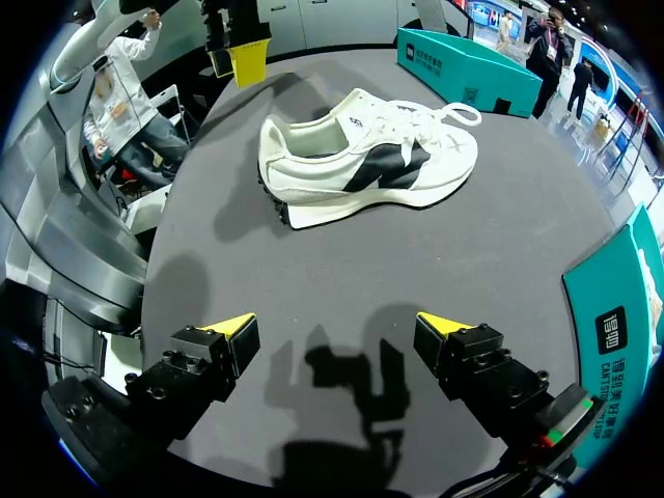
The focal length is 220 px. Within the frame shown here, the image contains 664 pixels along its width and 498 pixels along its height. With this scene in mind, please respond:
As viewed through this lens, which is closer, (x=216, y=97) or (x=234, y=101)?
(x=234, y=101)

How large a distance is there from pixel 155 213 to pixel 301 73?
2.414 feet

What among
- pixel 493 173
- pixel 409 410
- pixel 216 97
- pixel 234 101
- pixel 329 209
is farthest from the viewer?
pixel 216 97

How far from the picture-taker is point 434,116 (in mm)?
203

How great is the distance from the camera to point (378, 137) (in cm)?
18.0

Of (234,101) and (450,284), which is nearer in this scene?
(450,284)

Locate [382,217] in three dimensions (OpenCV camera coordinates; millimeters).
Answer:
(58, -27, 258)

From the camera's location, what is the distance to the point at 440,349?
7.7cm

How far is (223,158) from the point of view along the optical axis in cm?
36.1

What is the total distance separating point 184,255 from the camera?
0.868 feet

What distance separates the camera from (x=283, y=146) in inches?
7.24

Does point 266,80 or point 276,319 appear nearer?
point 276,319

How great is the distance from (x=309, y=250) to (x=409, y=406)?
0.198 metres

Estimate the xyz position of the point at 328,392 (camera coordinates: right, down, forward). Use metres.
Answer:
(-0.005, 0.144, 0.172)

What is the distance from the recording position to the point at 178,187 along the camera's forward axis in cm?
34.3

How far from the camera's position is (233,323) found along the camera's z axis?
0.302 feet

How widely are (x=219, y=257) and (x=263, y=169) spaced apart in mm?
132

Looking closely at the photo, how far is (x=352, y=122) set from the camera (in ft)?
0.657

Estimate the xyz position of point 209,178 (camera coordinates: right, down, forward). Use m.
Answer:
(-0.224, -0.109, 0.338)

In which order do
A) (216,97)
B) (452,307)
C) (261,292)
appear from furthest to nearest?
(216,97) → (261,292) → (452,307)

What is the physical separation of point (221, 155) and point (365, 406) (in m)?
0.457

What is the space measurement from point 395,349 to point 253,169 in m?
0.323
